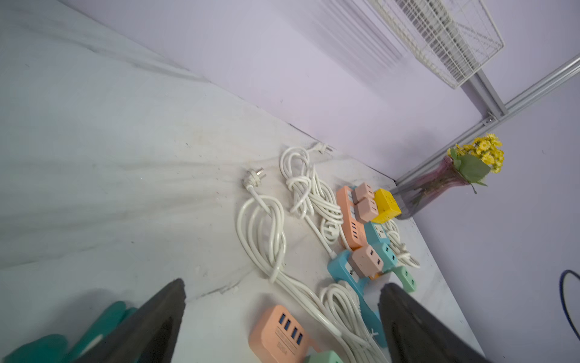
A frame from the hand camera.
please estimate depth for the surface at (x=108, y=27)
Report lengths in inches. 15.8 inches
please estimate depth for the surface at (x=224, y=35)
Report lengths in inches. 17.1 inches
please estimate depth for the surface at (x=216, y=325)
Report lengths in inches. 9.4 inches
